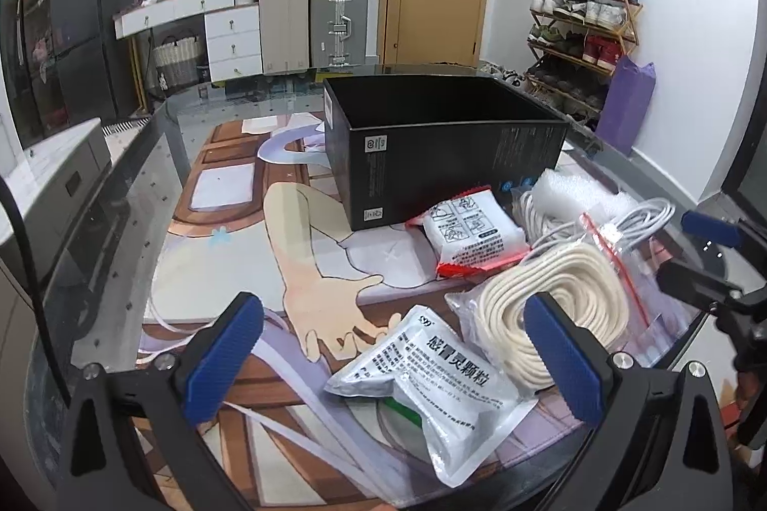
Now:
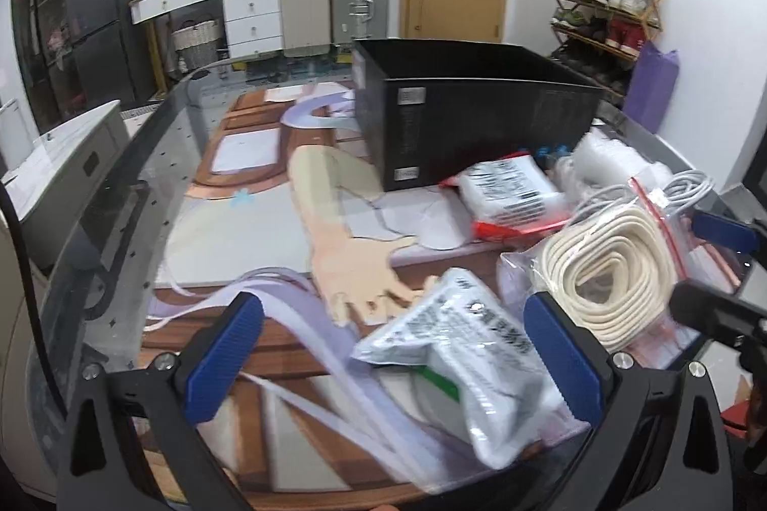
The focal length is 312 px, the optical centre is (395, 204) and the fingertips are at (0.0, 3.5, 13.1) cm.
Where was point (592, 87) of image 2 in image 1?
[556, 120]
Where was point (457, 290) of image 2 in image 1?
[418, 327]
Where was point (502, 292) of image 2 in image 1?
[460, 328]
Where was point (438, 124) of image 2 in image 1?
[402, 168]
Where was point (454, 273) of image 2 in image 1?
[417, 311]
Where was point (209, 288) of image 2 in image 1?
[193, 324]
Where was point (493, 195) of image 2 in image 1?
[453, 236]
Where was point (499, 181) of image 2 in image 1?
[459, 221]
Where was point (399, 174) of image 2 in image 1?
[366, 214]
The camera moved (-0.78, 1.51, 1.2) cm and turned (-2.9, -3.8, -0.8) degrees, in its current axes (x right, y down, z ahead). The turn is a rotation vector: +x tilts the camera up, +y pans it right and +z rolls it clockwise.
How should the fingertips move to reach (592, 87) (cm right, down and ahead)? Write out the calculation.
In image 1: (556, 120)
Lens distortion: too large to triangulate
Depth ~ 19.0 cm
Right of the camera ~ 15.0 cm
Down from the camera ~ -8.9 cm
From the fingertips = (right, down, depth) - fingertips = (15.0, -8.9, 19.0) - (0.0, 3.5, 13.1) = (15.0, -12.4, 5.9) cm
Between the fingers? no
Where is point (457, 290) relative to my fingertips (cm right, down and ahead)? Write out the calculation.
In image 1: (418, 327)
Lens distortion: small
Corrected for the turn = (418, 327) rotated by (2.9, 3.8, 0.8) degrees = (437, 310)
Parallax in x = 437 - 457 = -20 px
Pixels from centre = 437 - 395 = 42 px
Depth = (focal length * move right - pixels from centre * move ahead) / parallax = (312 * (-0.78) - 42 * 1.2) / (-20) = (-243.36 - 50.4) / (-20) = -293.76 / (-20) = 14.7 cm
Right of the camera ~ 3.0 cm
Down from the camera ~ 4.2 cm
From the fingertips = (right, down, depth) - fingertips = (3.0, 4.2, 14.7) - (0.0, 3.5, 13.1) = (3.0, 0.7, 1.6) cm
Between the fingers? maybe
